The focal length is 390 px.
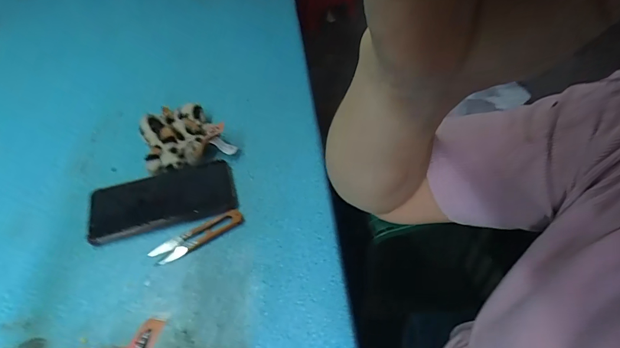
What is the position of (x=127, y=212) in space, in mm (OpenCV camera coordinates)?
(-211, 44, 447)

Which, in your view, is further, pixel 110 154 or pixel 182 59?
pixel 182 59

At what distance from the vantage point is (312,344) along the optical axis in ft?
1.163

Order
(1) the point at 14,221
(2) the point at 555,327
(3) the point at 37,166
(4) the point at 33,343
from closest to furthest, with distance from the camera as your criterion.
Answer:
(2) the point at 555,327 → (4) the point at 33,343 → (1) the point at 14,221 → (3) the point at 37,166

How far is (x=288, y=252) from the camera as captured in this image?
419 millimetres

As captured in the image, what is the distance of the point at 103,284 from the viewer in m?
0.400

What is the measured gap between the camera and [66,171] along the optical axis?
51.3cm

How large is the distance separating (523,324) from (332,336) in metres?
0.166

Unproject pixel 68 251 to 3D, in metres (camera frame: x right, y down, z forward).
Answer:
(-0.267, 0.086, 0.426)

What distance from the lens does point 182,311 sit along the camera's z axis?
1.243 feet

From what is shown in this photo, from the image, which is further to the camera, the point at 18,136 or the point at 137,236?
the point at 18,136

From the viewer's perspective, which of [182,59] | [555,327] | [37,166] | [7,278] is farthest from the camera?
[182,59]

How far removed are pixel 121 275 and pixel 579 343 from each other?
397mm

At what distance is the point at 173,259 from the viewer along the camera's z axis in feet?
1.366

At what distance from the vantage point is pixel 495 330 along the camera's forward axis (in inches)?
10.99

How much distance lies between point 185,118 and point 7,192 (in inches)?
9.52

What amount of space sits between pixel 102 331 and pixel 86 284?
5.8 centimetres

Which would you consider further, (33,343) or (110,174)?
(110,174)

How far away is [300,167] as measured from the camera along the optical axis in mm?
508

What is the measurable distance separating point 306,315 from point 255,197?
15.8 centimetres

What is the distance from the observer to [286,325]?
367mm

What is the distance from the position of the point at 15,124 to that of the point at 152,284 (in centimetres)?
38.8

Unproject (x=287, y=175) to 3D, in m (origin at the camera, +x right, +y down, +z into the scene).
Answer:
(-0.029, 0.002, 0.498)
